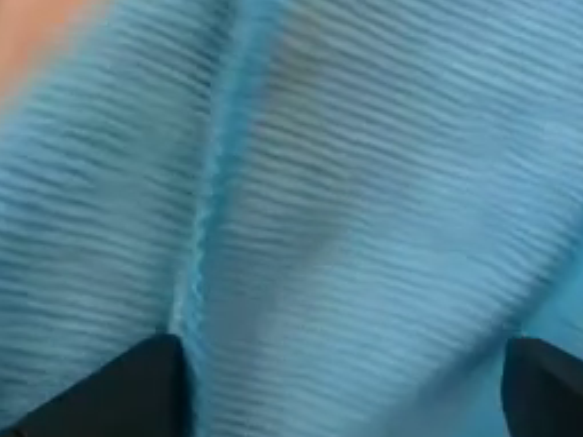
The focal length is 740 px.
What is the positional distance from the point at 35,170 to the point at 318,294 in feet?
0.148

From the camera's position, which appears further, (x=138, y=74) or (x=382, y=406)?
(x=382, y=406)

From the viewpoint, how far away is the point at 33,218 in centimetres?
9.5

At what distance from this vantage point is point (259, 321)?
0.362ft

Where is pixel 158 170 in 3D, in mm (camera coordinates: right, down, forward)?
(-18, -7, 102)

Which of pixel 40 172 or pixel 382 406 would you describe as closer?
pixel 40 172

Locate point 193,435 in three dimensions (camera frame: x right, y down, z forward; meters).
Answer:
(-0.015, 0.032, 0.108)

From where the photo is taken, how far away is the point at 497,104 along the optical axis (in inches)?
4.77

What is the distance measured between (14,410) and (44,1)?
5.5 cm

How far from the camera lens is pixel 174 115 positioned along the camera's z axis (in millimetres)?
102

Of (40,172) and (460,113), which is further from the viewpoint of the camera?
(460,113)

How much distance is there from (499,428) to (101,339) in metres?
0.074

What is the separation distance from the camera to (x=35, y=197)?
9.4 centimetres

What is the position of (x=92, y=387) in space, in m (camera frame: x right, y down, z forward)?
(-0.023, 0.019, 0.084)

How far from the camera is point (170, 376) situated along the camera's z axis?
0.093m

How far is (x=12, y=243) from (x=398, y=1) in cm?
6.5

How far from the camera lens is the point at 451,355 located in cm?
12.4

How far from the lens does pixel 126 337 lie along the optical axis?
0.336ft

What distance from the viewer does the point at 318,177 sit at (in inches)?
4.37

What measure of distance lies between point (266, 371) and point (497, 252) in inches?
1.74

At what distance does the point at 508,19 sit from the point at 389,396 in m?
0.064
